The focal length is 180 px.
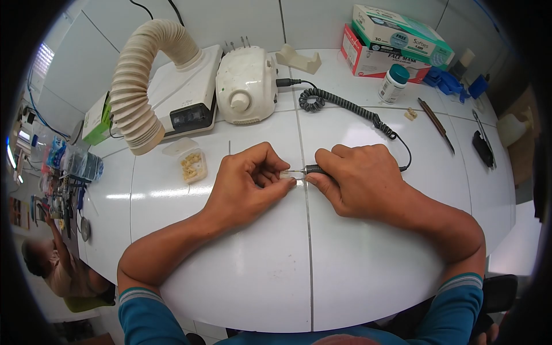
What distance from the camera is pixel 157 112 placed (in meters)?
0.267

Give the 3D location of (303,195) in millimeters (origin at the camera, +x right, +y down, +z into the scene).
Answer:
(41, 26, 271)

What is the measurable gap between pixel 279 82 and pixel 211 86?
12.7cm

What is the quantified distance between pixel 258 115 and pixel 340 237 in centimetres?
23.8

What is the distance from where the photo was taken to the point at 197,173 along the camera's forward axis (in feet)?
0.972

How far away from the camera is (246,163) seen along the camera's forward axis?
0.214 m

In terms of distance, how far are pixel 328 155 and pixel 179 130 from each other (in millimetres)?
260

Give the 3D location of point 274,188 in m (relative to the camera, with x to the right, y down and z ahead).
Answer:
(-0.002, 0.013, 0.234)

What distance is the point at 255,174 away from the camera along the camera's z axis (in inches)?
10.37

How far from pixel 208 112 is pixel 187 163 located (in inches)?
3.98

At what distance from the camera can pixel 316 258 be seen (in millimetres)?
246

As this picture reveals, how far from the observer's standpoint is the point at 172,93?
27.1cm

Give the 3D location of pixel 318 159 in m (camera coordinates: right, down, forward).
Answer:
(0.058, -0.026, 0.237)

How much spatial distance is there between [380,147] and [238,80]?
23.4 cm

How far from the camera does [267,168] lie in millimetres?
262

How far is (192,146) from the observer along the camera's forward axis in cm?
28.7

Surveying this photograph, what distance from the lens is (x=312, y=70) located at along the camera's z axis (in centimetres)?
31.5

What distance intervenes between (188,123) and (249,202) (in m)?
0.185
